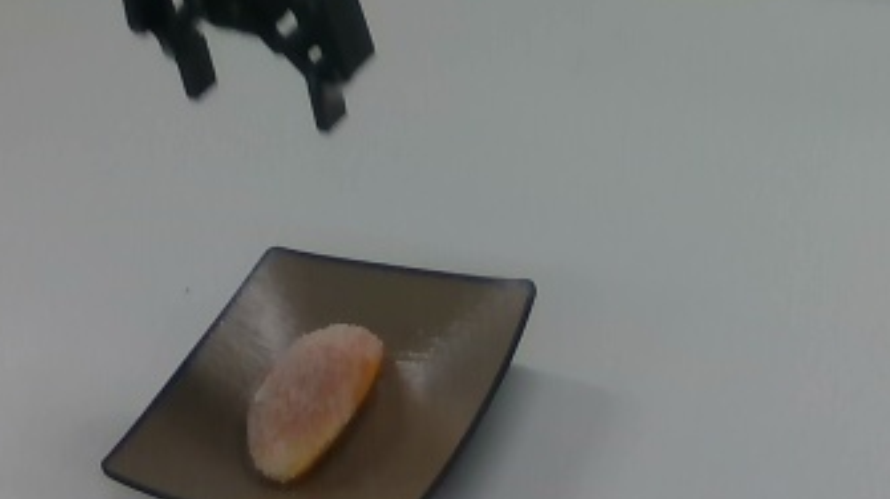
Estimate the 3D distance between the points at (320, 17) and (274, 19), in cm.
3.5
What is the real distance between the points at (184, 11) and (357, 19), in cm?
10.0
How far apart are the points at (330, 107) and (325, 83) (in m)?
0.020
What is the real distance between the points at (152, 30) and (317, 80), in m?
0.115
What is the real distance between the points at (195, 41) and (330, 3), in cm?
12.7
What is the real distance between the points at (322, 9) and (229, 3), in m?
0.056
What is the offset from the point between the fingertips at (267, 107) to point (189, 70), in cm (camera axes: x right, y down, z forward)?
-4.4, -2.2, -0.1
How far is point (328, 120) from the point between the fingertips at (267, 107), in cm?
5.1
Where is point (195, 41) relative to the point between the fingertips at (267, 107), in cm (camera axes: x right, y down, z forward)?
-4.1, -3.9, -0.1
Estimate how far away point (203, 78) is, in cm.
94.7
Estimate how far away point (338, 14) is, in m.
0.854
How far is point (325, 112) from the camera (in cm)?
89.9
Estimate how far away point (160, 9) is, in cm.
93.2
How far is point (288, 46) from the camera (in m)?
0.870
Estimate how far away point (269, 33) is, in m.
0.866
